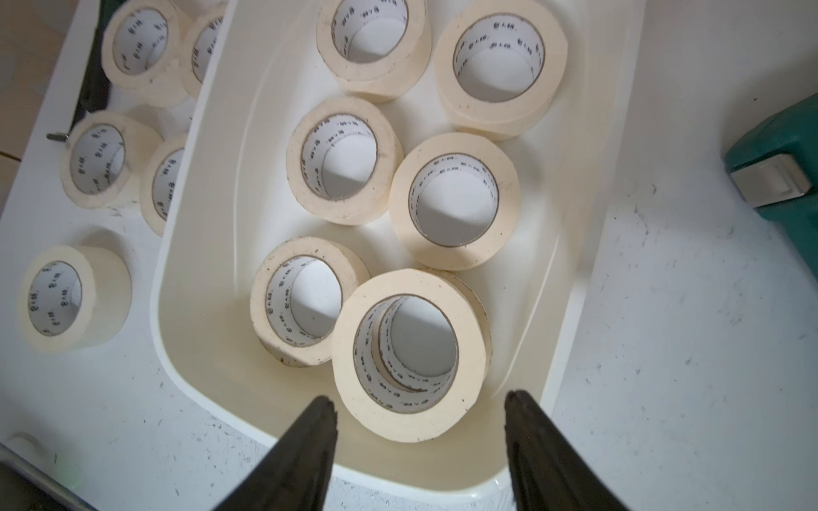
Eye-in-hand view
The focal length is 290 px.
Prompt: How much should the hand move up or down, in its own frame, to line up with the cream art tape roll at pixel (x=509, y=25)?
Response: up by 14.5 centimeters

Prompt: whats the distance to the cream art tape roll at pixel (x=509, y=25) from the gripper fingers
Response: ~31.9 centimeters

